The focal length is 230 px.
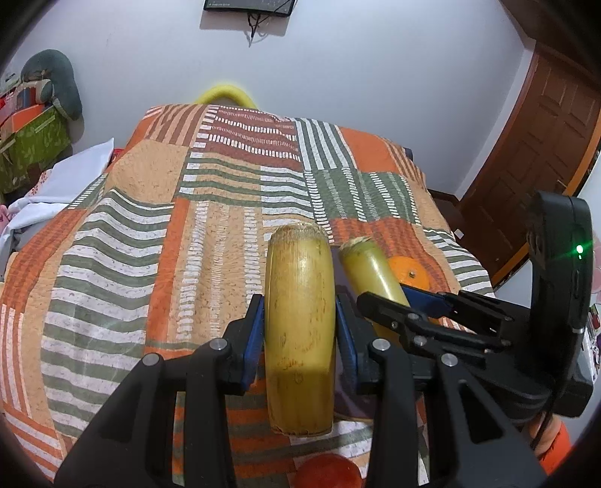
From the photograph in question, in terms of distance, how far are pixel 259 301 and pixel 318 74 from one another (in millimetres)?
1229

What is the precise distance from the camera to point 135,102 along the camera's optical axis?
796 mm

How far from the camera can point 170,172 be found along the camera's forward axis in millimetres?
283

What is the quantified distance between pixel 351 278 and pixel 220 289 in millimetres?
121

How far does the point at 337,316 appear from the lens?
3.99 inches

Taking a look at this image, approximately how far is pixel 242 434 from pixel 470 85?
1978 millimetres

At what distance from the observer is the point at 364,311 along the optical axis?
0.15 m

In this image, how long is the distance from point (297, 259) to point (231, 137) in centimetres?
34.2

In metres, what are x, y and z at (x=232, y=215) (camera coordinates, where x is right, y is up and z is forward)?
(-0.088, 0.034, 0.284)

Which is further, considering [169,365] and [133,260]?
[133,260]

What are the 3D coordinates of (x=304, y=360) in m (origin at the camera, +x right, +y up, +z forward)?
(0.001, -0.049, 0.086)

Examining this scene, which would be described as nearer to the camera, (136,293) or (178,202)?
(136,293)

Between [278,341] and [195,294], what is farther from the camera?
[195,294]

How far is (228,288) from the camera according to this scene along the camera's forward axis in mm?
211

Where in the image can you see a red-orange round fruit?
(326, 471)

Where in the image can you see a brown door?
[541,150]

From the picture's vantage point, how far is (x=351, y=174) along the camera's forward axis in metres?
0.40

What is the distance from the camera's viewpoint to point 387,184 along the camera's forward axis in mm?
402

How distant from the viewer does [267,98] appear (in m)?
1.01
